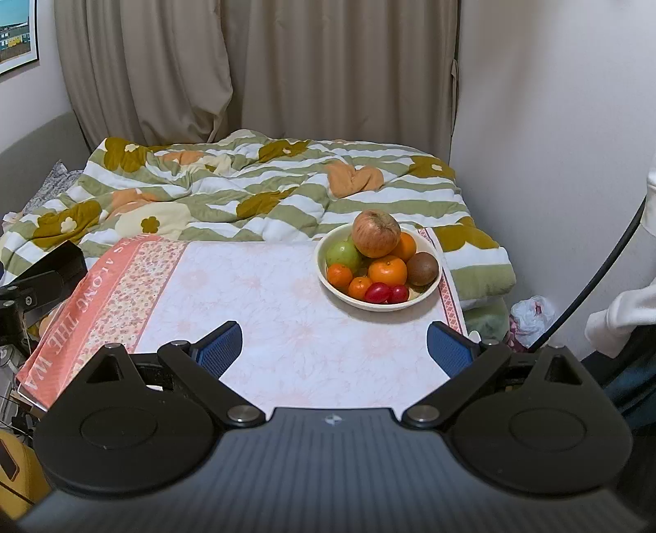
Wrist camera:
Prompt: Quick check: width of the top apple? Round it. Reply in plain English.
Response: Roughly 0.07 meters.

Prompt: Depth to the bowl, please. Round it. Reply in plain English.
Response: The camera is 0.41 meters from the bowl.

Prompt: Tell me how far into the scene the top apple sits, measured from the camera. Round it. Reply in plain English.
Response: The camera is 0.42 meters from the top apple.

